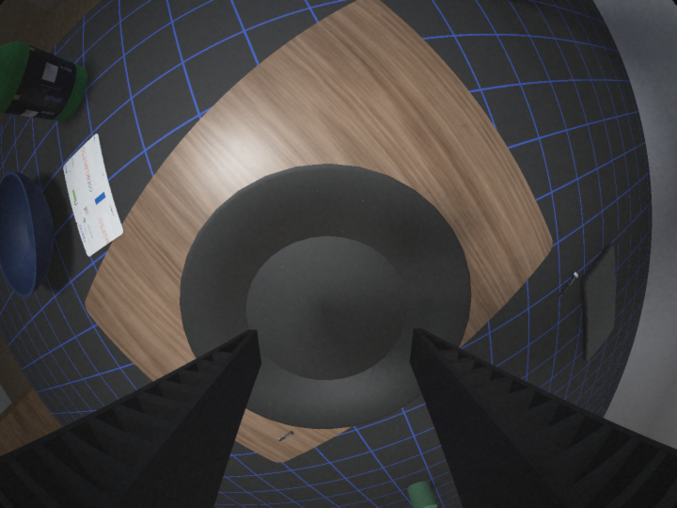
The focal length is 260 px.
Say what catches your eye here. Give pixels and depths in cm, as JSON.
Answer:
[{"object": "phone", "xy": [598, 301], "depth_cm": 19.6}, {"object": "card", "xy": [92, 197], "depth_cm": 13.5}, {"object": "plate", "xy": [326, 290], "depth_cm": 16.4}, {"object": "bolt", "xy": [286, 436], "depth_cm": 19.7}, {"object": "cylinder", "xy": [421, 495], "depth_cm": 22.7}]

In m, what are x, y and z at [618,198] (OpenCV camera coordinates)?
(0.334, -0.066, 0.177)

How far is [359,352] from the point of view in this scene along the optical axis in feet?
0.58

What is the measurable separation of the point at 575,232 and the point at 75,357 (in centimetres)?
54.0

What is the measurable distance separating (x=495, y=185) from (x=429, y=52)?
10.7 cm

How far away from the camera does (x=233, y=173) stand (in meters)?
0.15

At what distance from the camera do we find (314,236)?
0.15 metres

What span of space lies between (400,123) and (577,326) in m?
0.31

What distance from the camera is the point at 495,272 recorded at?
17.8 centimetres

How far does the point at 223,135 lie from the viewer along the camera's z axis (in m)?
0.14

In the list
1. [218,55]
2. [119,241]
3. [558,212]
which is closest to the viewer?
[218,55]

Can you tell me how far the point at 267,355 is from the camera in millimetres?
173

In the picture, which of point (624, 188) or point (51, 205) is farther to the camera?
point (624, 188)

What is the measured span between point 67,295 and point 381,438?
1.122 feet

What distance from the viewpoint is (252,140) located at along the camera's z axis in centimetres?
14.2

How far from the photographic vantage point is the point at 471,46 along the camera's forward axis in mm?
134

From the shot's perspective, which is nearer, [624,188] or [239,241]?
[239,241]

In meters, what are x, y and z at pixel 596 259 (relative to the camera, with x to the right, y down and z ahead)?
(0.286, 0.006, 0.188)
